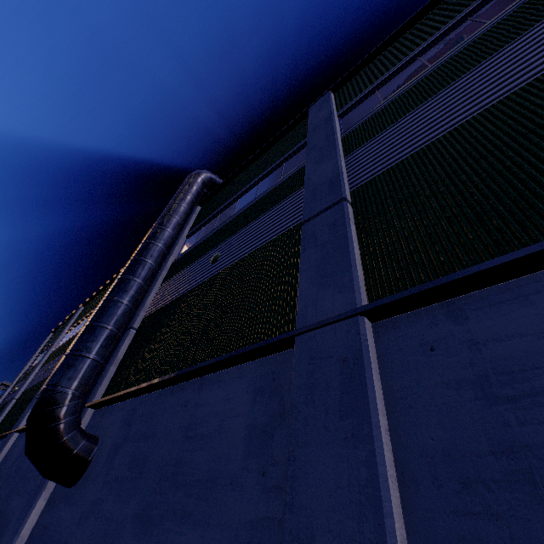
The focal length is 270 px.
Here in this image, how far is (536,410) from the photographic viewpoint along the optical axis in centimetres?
188

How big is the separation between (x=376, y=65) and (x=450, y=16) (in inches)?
81.0

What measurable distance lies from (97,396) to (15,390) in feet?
67.1

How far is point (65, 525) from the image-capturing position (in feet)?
16.4

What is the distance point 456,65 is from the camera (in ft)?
17.7

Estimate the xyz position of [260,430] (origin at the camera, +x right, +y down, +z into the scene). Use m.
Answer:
(-0.14, 1.95, 3.34)

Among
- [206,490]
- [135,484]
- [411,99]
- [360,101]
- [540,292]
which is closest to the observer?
[540,292]

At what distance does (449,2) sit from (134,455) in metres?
13.5

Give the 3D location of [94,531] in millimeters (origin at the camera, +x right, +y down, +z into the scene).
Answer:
(-2823, 4136, 4332)

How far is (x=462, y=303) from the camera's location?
2627 millimetres

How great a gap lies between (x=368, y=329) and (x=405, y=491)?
1415mm

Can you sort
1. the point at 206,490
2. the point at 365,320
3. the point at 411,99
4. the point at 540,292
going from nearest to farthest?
the point at 540,292, the point at 365,320, the point at 206,490, the point at 411,99

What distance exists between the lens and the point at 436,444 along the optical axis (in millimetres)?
2133

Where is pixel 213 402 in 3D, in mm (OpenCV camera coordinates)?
(-910, 2039, 4250)

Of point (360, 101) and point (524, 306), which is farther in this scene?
point (360, 101)

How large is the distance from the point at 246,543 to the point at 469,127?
5.94 metres

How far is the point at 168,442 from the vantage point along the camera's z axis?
14.5 ft

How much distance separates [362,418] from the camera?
2.41 meters

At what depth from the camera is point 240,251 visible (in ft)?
23.4

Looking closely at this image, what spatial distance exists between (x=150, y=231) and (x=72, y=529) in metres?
7.91

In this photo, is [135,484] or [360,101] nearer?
[135,484]

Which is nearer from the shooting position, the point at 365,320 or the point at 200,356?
the point at 365,320

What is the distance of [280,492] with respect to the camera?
273 cm
